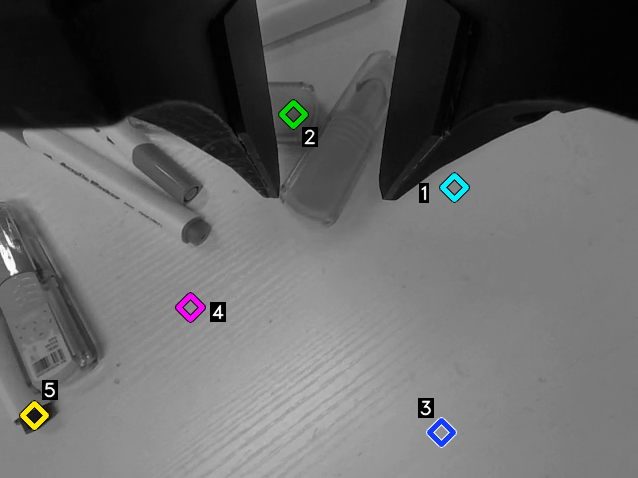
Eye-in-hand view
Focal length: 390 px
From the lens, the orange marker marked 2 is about 16.8 cm away.
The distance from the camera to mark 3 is 15.9 cm.
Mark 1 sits 17.4 cm from the camera.
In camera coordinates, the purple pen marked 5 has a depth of 15.7 cm.
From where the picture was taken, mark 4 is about 16.8 cm away.
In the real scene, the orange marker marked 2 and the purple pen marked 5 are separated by 16.4 cm, point to point.
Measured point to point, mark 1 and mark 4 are 12.7 cm apart.
